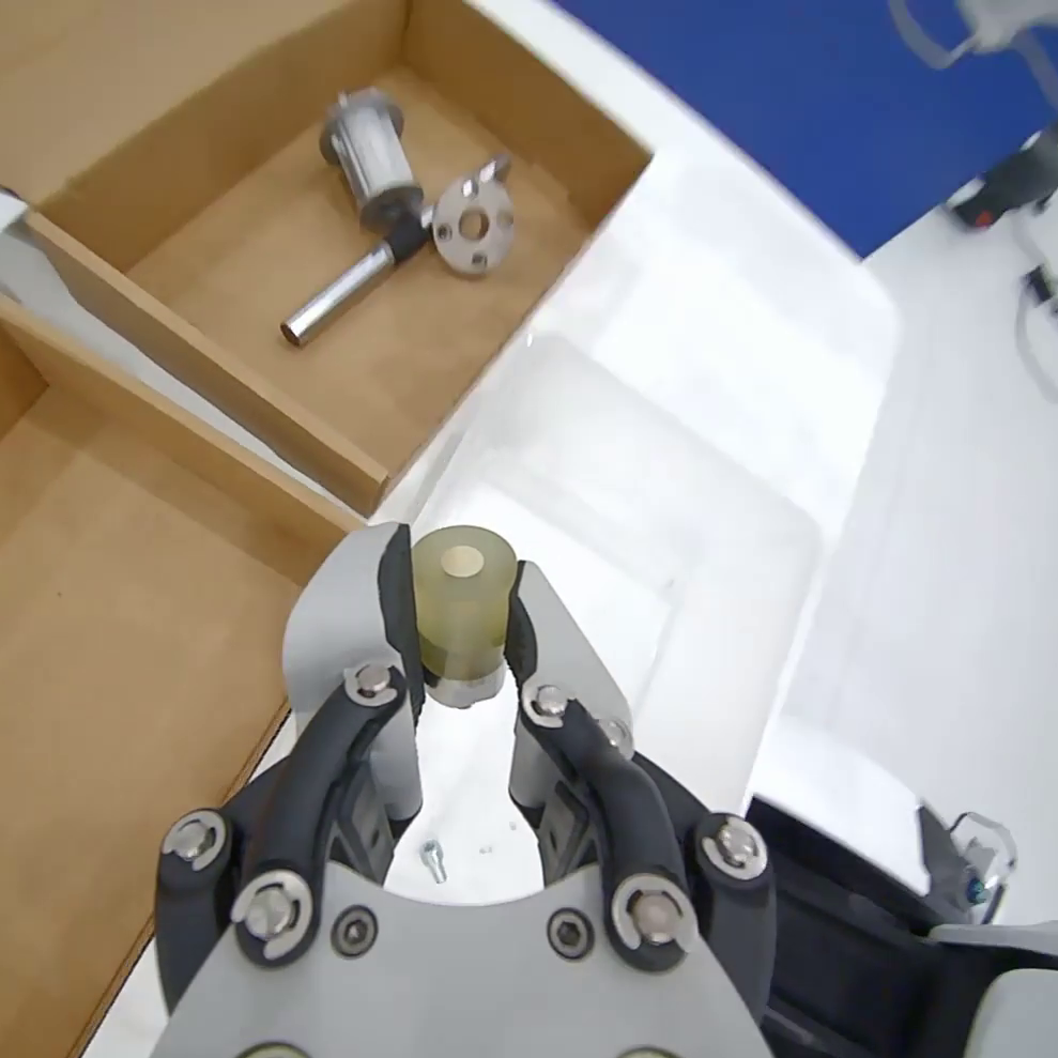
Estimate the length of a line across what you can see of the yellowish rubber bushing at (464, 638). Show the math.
True span ≈ 4.7 cm
Edges: (464, 525), (464, 707)
Span in the image = 707 - 525 = 182 px
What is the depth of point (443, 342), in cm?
34.3
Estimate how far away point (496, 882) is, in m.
0.291
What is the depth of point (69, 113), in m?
0.237
